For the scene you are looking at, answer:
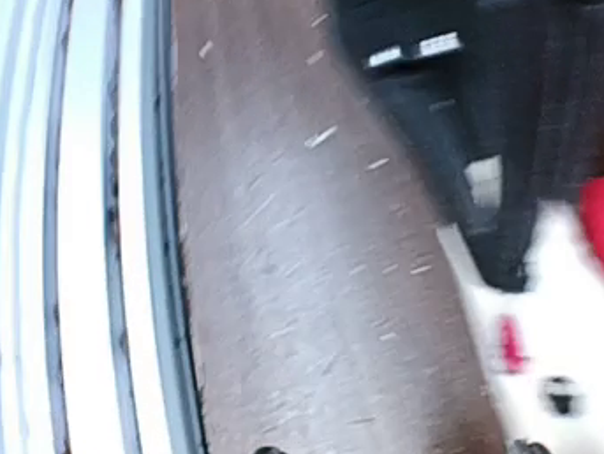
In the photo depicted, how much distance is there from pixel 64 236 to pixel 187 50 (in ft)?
0.282

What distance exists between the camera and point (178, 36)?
0.229 meters

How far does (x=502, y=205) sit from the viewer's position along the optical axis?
12.7cm

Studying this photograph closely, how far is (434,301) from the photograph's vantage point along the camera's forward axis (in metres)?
0.164

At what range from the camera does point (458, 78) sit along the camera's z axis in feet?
0.398

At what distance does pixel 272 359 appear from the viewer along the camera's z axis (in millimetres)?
174

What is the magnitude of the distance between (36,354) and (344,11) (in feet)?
0.518

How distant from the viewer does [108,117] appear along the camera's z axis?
8.90 inches

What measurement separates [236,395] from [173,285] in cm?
4.2

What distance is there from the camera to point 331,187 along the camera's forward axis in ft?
0.608

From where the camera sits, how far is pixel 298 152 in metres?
0.193

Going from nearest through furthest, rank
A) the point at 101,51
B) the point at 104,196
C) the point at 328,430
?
the point at 328,430, the point at 104,196, the point at 101,51

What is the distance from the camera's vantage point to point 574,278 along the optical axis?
0.422 feet

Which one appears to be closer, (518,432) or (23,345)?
(518,432)

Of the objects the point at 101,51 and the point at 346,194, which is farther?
the point at 101,51

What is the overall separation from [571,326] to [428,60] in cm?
6.9

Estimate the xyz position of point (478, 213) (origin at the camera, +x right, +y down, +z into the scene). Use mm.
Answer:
(40, -3, 133)

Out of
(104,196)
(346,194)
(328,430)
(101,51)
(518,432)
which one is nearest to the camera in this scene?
(518,432)

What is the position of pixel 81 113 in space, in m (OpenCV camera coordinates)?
(-0.091, -0.044, 0.231)

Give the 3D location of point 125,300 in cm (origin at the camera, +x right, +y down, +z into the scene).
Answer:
(-6.0, 2.5, 19.6)

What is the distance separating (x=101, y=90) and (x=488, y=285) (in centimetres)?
17.2

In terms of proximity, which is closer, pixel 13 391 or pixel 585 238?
pixel 585 238

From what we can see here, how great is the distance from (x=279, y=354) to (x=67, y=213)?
10.0cm
